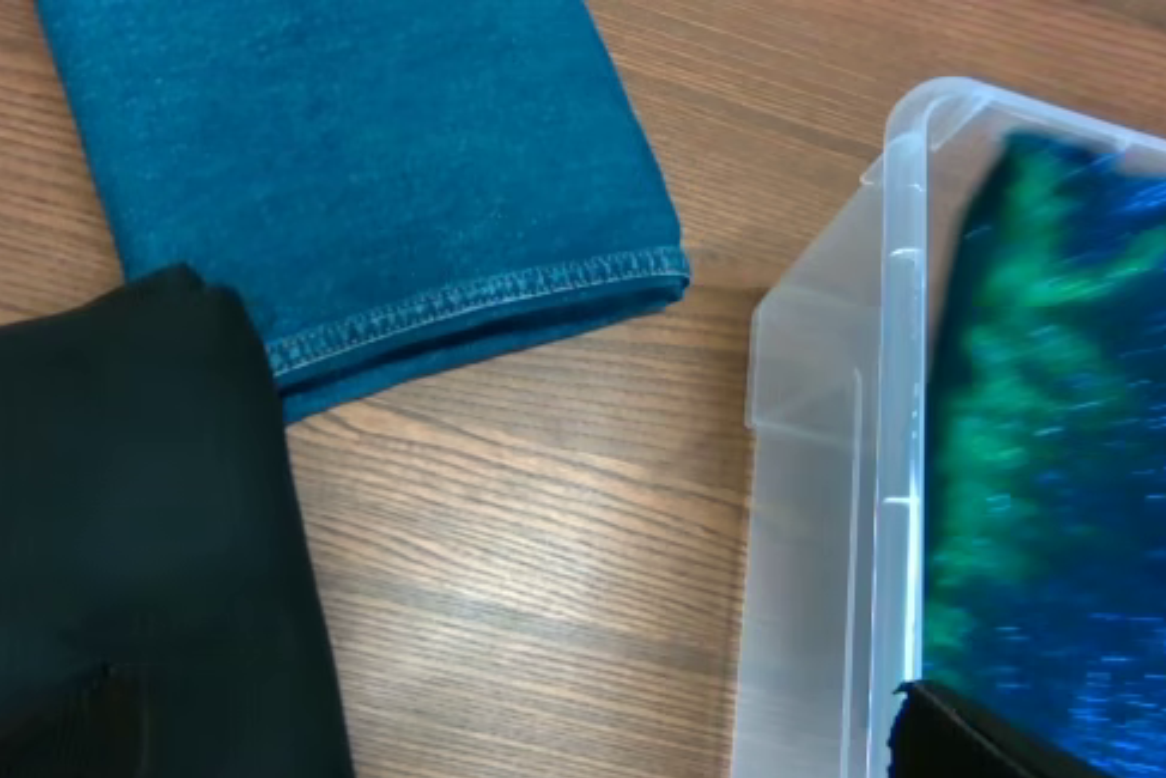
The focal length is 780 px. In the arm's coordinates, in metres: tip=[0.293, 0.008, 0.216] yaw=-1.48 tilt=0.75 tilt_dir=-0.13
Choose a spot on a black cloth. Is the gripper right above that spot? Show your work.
Black cloth: pixel (77, 537)
Where the gripper would land: (394, 669)
Gap right in the picture ≈ -0.105 m
Gap up in the picture ≈ 0.041 m
Picture right, in the arm's axes = (cos(yaw), sin(yaw)) = (cos(-1.48), sin(-1.48)) = (0.091, -0.996)
Picture up, in the arm's axes = (-sin(yaw), cos(yaw)) = (0.996, 0.091)
Move = gap right × picture right + gap up × picture up = -0.105 × (0.091, -0.996) + 0.041 × (0.996, 0.091) = (0.031, 0.108) m
Target = tip + move = (0.293, 0.008) + (0.031, 0.108) = (0.324, 0.116) m
Distance to move = √(0.031² + 0.108²) = 0.112 m
Lined up (within 0.02 m)? 0.112 ≥ 0.02, so no
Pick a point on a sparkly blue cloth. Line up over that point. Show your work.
Sparkly blue cloth: pixel (1104, 606)
Where the gripper would land: (394, 669)
Gap right in the picture ≈ 0.271 m
Gap up in the picture ≈ 0.025 m
Picture right, in the arm's axes = (cos(yaw), sin(yaw)) = (cos(-1.48), sin(-1.48)) = (0.091, -0.996)
Picture up, in the arm's axes = (-sin(yaw), cos(yaw)) = (0.996, 0.091)
Move = gap right × picture right + gap up × picture up = 0.271 × (0.091, -0.996) + 0.025 × (0.996, 0.091) = (0.050, -0.268) m
Target = tip + move = (0.293, 0.008) + (0.050, -0.268) = (0.343, -0.260) m
Distance to move = √(0.050² + (-0.268)²) = 0.273 m
Already lined up (within 0.02 m)? 0.273 ≥ 0.02, so no
